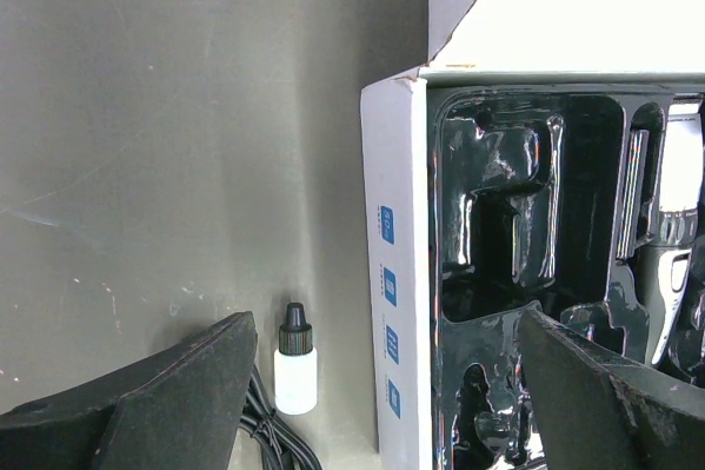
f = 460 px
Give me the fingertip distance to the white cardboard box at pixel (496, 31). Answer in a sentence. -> The white cardboard box is located 11.1 cm from the end effector's fingertips.
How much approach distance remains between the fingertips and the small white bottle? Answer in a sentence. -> Along the tool axis, the small white bottle sits beyond the tool tip by 2.6 cm.
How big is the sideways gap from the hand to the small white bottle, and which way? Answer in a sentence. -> The left/right gap between the gripper fingers and the small white bottle measures 4.2 cm left.
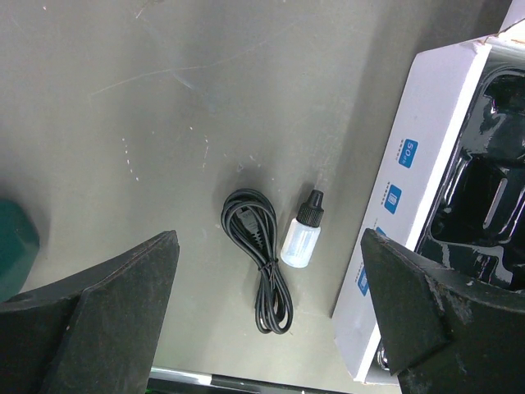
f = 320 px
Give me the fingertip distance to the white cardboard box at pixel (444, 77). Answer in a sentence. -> The white cardboard box is located 12.2 cm from the end effector's fingertips.
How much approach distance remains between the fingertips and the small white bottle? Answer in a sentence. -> Along the tool axis, the small white bottle sits beyond the tool tip by 4.0 cm.
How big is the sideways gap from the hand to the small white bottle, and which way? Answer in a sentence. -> The left/right gap between the gripper fingers and the small white bottle measures 2.4 cm right.
